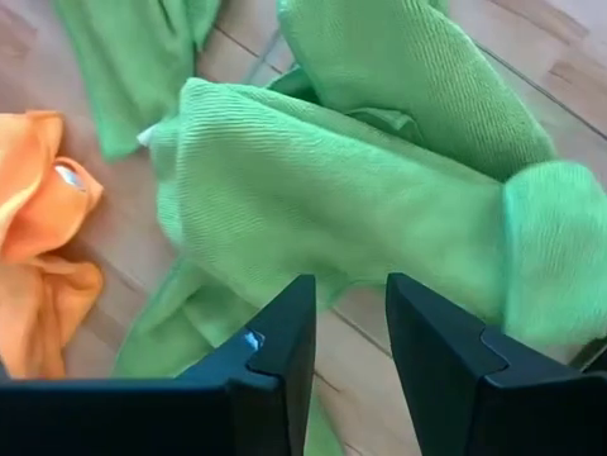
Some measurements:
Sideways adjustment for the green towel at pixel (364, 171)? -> 0.4 inches to the right
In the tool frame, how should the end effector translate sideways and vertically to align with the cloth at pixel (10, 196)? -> 10.3 inches to the left, then 1.5 inches down
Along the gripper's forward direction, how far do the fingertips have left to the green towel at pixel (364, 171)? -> 4.1 inches
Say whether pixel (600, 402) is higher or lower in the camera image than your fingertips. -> lower
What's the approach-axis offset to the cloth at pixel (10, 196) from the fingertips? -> 8.7 inches
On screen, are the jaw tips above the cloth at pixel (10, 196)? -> no
